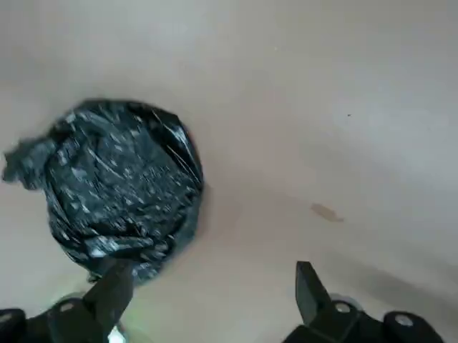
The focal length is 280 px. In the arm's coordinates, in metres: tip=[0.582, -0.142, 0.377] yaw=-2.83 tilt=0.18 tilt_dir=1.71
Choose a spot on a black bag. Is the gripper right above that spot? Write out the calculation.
Black bag: pixel (117, 168)
Where the gripper would land: (235, 141)
Error right in the picture ≈ -0.232 m
Error up in the picture ≈ -0.054 m
Picture right, in the arm's axes = (cos(yaw), sin(yaw)) = (cos(-2.83), sin(-2.83)) = (-0.952, -0.307)
Picture up, in the arm's axes = (-sin(yaw), cos(yaw)) = (0.307, -0.952)
Move = error right × picture right + error up × picture up = -0.232 × (-0.952, -0.307) + (-0.054) × (0.307, -0.952) = (0.204, 0.123) m
New position = tip + move = (0.582, -0.142) + (0.204, 0.123) = (0.786, -0.019) m
Distance to move = √(0.204² + 0.123²) = 0.238 m
Lined up (within 0.02 m)? 0.238 ≥ 0.02, so no
